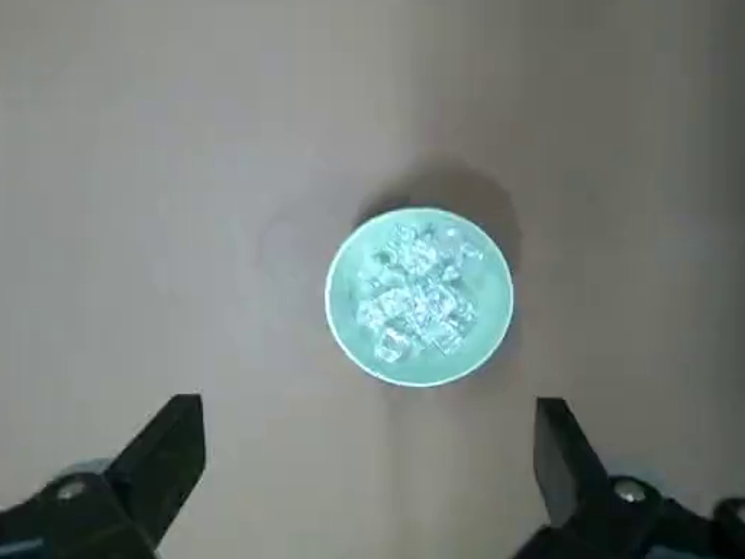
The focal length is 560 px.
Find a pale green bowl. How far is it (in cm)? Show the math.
Position in the image: (489, 280)
Opposite edges: (325, 296), (512, 296)
Apparent size = 512 − 325 = 187 px
True size ≈ 13.5 cm
Depth = focal length × true size / apparent size = 560 × 13.5 / 187 = 40.4 cm
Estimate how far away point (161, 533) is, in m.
0.119
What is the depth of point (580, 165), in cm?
43.8
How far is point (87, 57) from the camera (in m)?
0.424
